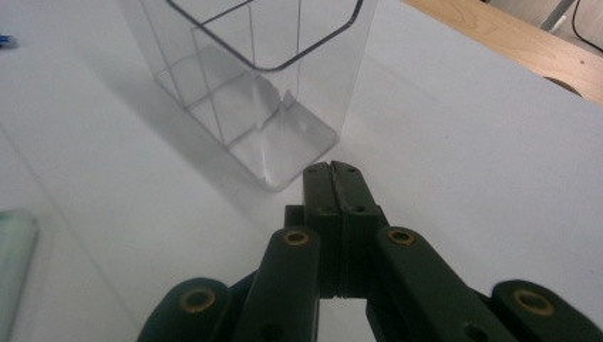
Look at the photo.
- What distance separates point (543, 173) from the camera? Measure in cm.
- It's about 18.8 cm away.
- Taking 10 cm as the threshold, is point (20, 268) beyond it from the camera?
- yes
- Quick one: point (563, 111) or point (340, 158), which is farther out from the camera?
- point (563, 111)
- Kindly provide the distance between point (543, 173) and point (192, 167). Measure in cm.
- approx 21.2 cm
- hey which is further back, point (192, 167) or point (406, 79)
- Point (406, 79) is further away.
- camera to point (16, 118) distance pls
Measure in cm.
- Point (16, 118) sits about 19.0 cm away.
